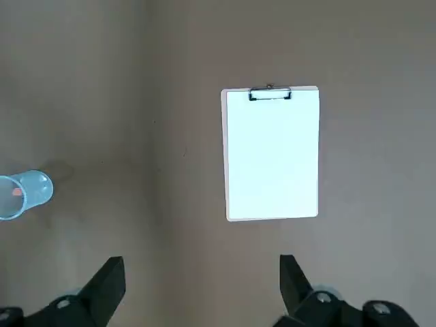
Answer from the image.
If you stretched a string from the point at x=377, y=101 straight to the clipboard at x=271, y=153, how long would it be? 27.4 cm.
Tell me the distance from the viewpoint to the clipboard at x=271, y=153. 61.6 cm.
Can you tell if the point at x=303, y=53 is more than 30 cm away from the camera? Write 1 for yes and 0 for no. 1
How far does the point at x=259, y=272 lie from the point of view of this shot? 65.2 cm.
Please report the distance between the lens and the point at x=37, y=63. 57.9 cm.
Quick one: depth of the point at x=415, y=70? 60.0 cm.
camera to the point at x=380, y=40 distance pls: 59.0 cm.
